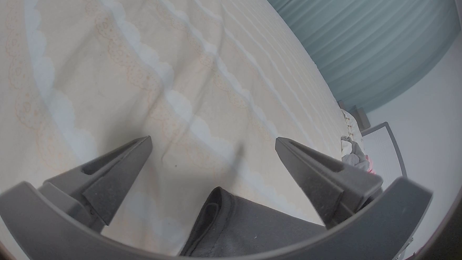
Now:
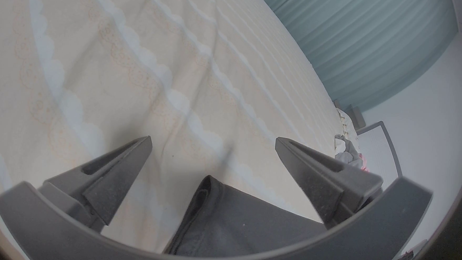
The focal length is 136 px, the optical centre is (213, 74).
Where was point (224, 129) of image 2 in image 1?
[233, 134]
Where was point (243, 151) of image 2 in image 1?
[253, 157]
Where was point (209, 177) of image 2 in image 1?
[219, 189]
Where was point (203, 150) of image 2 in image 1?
[210, 158]
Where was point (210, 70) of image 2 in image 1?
[217, 70]
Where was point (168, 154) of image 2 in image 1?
[171, 164]
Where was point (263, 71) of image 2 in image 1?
[271, 71]
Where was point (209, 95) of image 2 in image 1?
[216, 96]
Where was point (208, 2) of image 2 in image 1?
[212, 0]
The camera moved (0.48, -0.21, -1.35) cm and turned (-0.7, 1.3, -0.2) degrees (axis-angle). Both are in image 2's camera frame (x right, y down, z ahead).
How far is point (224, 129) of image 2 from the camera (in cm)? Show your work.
Match in image 1: (233, 134)
Lens distortion: small
Without the rotation = (233, 134) rotated by (0.7, -1.3, 0.2) degrees = (230, 132)
Disparity in x = 230 − 224 = 6 px, too small to triangulate
Depth ≈ 14.3 cm
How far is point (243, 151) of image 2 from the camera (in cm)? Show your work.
Match in image 1: (253, 157)
Lens distortion: too large to triangulate
Depth ≈ 14.3 cm
